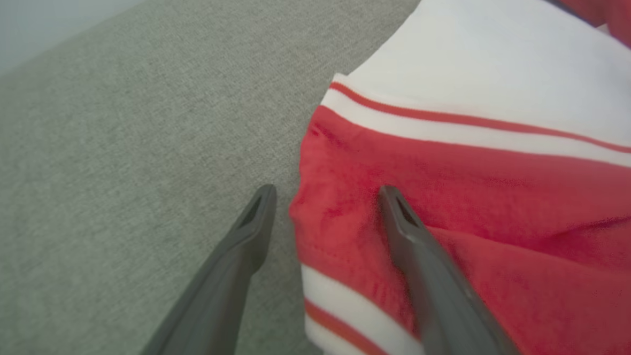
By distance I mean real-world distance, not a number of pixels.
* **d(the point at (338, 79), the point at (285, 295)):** 9.1 centimetres
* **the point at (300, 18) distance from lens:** 14.5 centimetres
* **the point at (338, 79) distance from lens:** 11.5 centimetres
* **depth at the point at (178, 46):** 13.7 centimetres
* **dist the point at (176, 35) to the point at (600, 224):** 21.0 centimetres
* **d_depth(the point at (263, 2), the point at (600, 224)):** 7.1 centimetres
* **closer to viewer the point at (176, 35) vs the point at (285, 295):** The point at (285, 295)
